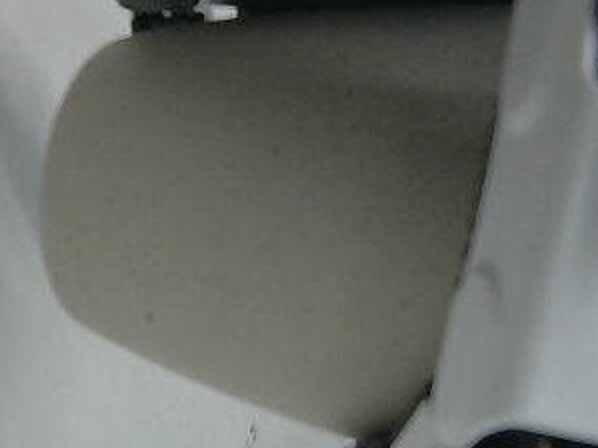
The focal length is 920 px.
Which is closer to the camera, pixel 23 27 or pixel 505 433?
pixel 505 433

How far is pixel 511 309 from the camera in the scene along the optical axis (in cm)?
8.0

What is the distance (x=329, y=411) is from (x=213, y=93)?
4.3cm

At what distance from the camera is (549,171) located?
0.078 metres

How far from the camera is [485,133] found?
0.336 ft

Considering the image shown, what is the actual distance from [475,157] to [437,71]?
11 millimetres

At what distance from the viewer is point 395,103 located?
4.20 inches

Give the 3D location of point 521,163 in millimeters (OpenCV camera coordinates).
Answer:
(19, -5, 80)

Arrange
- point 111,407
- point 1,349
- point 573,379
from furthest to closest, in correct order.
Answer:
point 111,407 > point 1,349 > point 573,379

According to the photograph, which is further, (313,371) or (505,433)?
(313,371)

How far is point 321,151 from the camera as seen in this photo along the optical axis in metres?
0.109

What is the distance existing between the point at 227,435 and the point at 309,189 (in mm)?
342

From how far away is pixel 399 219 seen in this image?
4.11 inches

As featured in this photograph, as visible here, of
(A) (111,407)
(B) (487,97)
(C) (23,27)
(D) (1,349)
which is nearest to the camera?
(B) (487,97)

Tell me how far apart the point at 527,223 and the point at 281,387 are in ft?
0.157

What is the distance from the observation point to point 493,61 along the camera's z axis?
0.342ft

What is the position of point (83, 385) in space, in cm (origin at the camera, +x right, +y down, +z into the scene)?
(-7.5, 5.6, 32.0)

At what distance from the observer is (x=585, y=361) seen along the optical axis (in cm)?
7.9

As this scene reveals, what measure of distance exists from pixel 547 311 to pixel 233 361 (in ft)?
0.167

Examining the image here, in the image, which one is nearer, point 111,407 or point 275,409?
point 275,409

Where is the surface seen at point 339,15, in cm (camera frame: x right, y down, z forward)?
(0.5, -2.6, 11.6)

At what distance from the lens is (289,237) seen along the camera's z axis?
0.109 meters

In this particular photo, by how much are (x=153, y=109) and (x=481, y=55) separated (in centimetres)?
4.3
